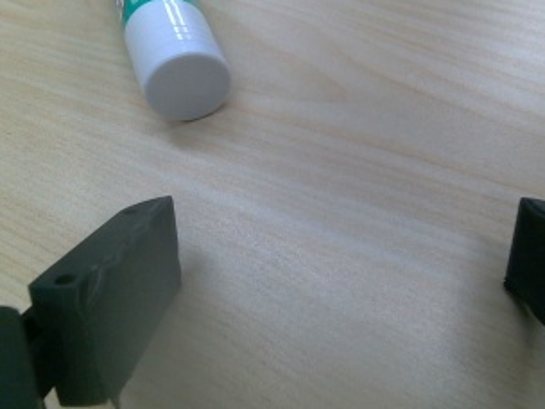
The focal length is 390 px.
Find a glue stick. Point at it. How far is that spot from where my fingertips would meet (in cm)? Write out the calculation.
Where the fingertips would meet: pixel (340, 216), depth ≈ 11.2 cm
Glue stick: pixel (174, 51), depth ≈ 10.6 cm
Forward = object depth − fingertip depth = 10.6 − 11.2 = -0.6 cm
Right of the fingertips ≈ -4.6 cm
Down from the fingertips ≈ -4.5 cm
Straight-line distance = √(forward² + right² + down²) = √((-0.6)² + (-4.6)² + (-4.5)²) = 6.5 cm
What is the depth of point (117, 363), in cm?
6.5
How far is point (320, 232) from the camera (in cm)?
10.9
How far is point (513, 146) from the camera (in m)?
0.122
